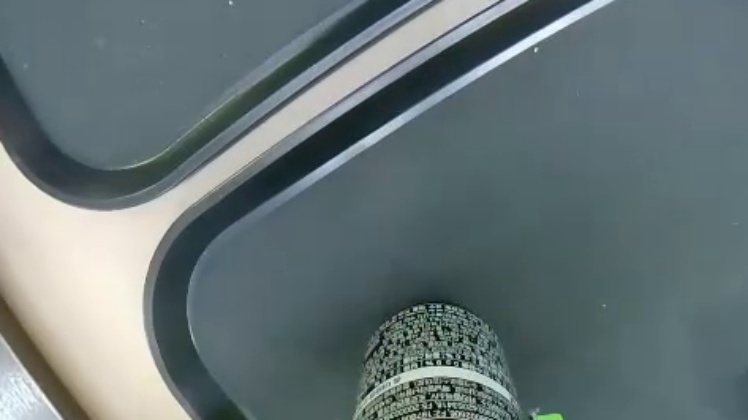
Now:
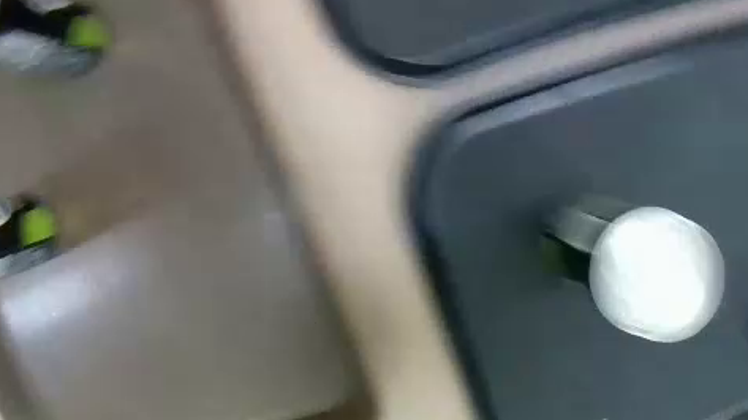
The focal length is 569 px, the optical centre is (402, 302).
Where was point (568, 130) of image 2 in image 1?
[371, 202]
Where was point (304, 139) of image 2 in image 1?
[49, 296]
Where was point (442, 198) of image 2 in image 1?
[220, 340]
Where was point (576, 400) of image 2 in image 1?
out of view
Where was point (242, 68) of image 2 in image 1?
out of view
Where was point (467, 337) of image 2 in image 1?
out of view
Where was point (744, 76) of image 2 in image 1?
[673, 26]
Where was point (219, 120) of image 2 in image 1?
out of view
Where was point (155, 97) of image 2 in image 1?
out of view
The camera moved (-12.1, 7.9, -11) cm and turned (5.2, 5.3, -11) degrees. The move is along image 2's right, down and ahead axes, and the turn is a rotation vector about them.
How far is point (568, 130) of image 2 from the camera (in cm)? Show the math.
Match in image 1: (371, 202)
Lens distortion: too large to triangulate
Depth ≈ 31.2 cm
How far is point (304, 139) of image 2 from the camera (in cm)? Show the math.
Match in image 1: (49, 296)
Lens distortion: too large to triangulate
Depth ≈ 32.0 cm
